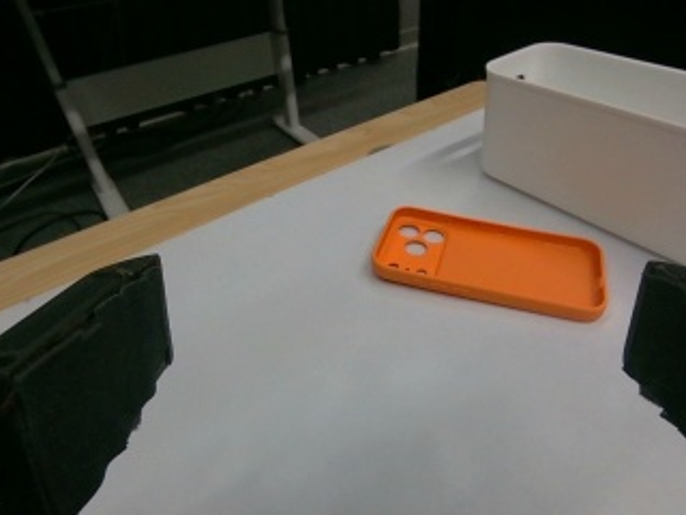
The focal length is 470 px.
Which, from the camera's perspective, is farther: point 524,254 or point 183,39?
point 183,39

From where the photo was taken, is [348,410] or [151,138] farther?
[151,138]

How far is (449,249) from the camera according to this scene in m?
0.341

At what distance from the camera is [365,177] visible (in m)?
0.429

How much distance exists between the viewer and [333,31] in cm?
237.7

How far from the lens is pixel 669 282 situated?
7.0cm

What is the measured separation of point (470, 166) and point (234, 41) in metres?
1.494

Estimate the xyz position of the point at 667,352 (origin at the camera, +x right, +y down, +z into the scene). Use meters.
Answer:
(0.050, 0.015, 0.070)

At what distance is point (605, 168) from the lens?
320 mm

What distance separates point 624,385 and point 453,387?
0.303ft

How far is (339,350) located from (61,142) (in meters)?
2.096

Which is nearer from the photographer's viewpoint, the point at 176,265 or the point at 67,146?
the point at 176,265

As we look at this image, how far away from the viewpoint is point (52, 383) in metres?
0.058

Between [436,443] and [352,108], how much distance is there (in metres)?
2.057

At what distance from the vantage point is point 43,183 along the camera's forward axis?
175.6 centimetres

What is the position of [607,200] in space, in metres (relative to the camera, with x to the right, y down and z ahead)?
(0.191, -0.041, 0.330)

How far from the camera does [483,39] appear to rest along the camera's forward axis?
127.4 centimetres

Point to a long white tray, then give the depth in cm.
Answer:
[650,138], 28.6 cm
